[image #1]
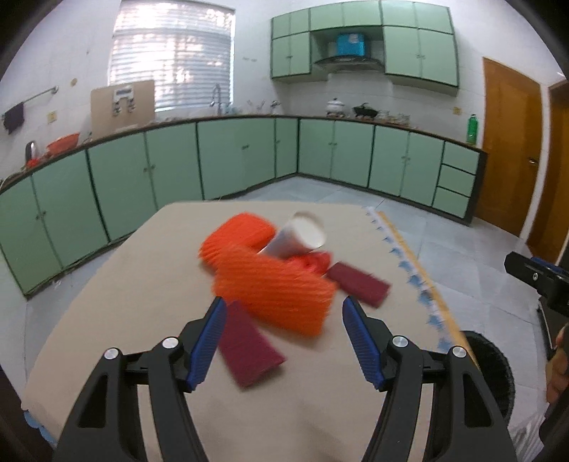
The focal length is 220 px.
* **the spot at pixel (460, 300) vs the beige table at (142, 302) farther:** The spot at pixel (460, 300).
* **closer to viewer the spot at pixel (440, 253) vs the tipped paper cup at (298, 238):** The tipped paper cup at (298, 238).
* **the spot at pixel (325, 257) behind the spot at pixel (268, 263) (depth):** 2 inches.
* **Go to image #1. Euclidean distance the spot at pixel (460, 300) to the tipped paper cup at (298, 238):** 44 inches.
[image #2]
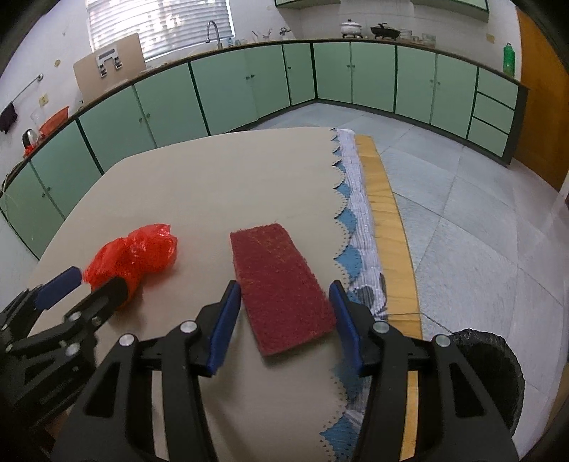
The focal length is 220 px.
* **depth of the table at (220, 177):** 9 inches.
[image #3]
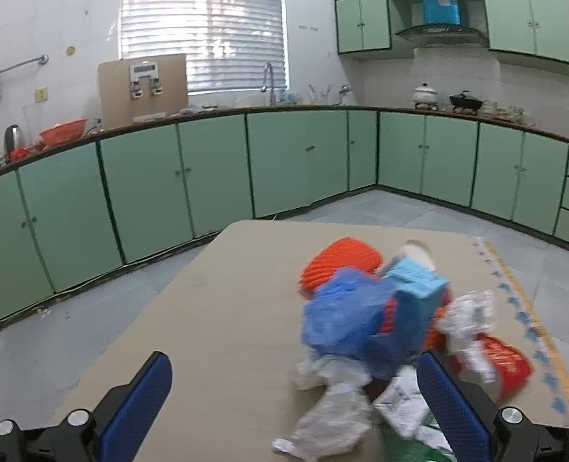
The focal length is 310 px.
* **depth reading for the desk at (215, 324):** 14 inches.
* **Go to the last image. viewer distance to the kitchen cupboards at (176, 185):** 62 inches.
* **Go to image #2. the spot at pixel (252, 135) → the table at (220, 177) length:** 5 inches.
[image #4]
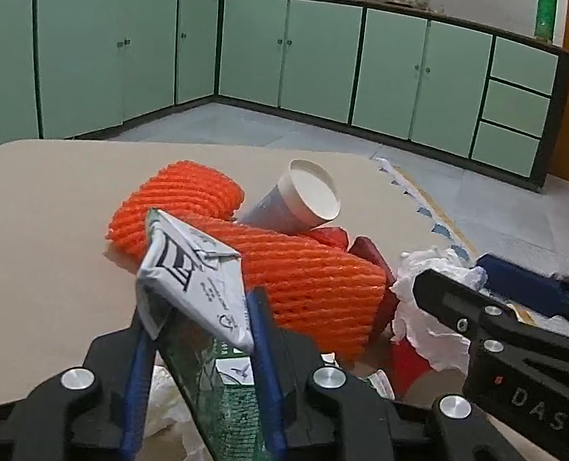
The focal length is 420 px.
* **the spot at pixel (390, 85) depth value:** 83 inches.
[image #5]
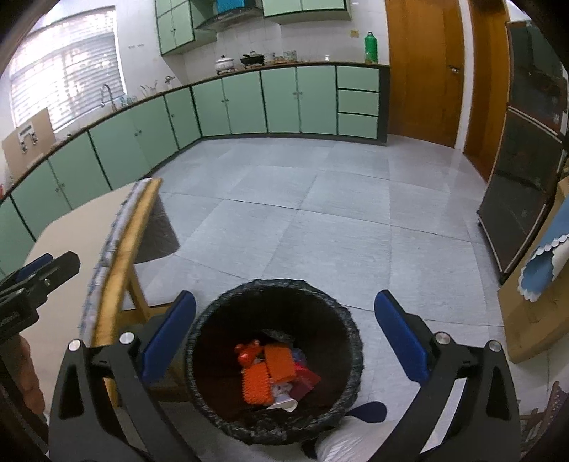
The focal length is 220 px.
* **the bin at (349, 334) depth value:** 14 inches.
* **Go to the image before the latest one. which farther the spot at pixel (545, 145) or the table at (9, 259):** The spot at pixel (545, 145).
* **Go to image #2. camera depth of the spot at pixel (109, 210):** 10 inches.
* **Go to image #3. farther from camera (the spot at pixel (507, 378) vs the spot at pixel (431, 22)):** The spot at pixel (431, 22).
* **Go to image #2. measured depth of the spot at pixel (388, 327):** 3 inches.
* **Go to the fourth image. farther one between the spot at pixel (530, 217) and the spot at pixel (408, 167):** The spot at pixel (408, 167).
